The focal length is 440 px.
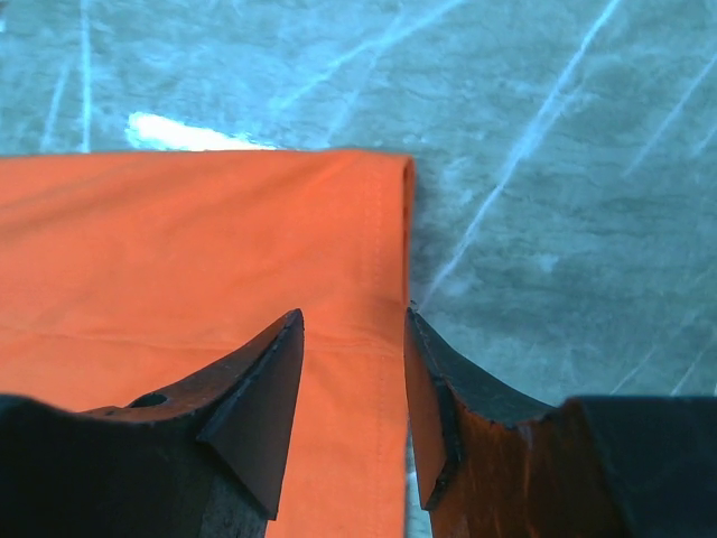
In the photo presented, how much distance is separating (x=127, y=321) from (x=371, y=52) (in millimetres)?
172

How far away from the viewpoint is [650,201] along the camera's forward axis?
181mm

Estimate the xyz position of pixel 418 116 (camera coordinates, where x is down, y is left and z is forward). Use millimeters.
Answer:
(-64, -22, 188)

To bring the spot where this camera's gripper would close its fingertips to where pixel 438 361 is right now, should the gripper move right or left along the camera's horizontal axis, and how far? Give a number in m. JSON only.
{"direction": "right", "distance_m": 0.021}

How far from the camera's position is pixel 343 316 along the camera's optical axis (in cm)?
19.2

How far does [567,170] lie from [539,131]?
0.020 m

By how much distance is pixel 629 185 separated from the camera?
7.14 inches

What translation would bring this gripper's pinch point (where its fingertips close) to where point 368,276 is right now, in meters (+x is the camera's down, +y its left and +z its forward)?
(-0.014, -0.006, 0.034)

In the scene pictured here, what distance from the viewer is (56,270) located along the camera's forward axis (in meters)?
0.217

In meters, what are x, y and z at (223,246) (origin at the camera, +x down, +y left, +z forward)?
(-0.009, 0.065, 0.200)

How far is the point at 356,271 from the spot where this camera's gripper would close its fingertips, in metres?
0.038

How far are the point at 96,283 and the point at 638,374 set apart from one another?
25.7cm

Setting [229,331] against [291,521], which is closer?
[229,331]

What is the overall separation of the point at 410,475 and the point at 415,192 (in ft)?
0.454

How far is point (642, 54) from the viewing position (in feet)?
0.565

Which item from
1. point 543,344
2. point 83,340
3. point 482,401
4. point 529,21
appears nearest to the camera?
point 482,401

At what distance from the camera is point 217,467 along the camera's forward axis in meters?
0.069

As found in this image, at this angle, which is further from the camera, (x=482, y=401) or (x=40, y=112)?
(x=40, y=112)

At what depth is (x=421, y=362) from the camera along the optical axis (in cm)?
9.9

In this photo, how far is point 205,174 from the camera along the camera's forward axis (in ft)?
0.645

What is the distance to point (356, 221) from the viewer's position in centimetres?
18.2

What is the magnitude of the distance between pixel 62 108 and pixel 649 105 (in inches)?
10.34

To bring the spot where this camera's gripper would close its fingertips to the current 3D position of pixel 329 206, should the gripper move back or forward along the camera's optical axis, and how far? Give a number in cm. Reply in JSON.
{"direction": "forward", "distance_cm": 3.7}

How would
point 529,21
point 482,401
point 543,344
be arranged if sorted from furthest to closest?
1. point 543,344
2. point 529,21
3. point 482,401

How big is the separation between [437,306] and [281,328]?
0.310ft

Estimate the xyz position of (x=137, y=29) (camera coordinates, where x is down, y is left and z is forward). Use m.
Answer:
(-0.108, 0.104, 0.198)

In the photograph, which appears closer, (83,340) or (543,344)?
(543,344)
